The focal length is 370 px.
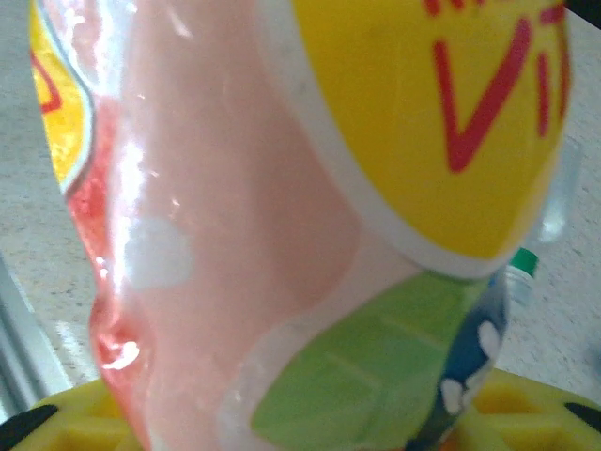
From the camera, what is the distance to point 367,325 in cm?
5.2

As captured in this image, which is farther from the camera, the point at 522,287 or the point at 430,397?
the point at 522,287

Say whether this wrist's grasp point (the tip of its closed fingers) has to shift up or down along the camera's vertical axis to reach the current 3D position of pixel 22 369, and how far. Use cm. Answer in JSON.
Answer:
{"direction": "down", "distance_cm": 7.7}

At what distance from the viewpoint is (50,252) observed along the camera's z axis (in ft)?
1.08

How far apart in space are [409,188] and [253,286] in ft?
0.09

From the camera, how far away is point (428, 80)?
52 mm

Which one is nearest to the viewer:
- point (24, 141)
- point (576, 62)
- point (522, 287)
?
point (522, 287)

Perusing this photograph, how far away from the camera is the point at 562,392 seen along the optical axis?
6.6 centimetres

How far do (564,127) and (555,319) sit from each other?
0.713 ft

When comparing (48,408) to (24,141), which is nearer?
(48,408)

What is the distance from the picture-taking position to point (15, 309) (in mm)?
308

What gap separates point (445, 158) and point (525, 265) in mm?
284

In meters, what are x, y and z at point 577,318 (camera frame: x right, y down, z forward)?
(0.241, 0.078, 0.317)

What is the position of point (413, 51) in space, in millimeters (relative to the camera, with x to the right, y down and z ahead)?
(15, -25, 51)

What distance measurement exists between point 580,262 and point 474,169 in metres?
0.37

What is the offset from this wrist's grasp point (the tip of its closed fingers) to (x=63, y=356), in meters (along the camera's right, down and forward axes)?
(-0.194, 0.068, 0.201)

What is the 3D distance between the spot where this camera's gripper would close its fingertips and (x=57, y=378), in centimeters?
28.6

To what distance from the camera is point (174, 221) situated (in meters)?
0.05

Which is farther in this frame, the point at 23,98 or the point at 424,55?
the point at 23,98

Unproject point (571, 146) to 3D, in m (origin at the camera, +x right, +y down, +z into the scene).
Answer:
(0.289, -0.089, 0.390)

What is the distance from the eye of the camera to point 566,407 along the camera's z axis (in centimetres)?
6.1

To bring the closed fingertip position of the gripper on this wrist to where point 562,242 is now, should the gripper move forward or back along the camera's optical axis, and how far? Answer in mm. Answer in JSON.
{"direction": "forward", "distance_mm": 252}

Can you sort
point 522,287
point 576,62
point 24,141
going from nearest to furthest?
point 522,287 < point 24,141 < point 576,62

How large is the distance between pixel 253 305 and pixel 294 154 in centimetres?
2.1

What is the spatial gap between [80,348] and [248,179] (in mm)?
319

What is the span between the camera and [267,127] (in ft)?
0.16

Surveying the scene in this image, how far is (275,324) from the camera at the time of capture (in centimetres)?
5.0
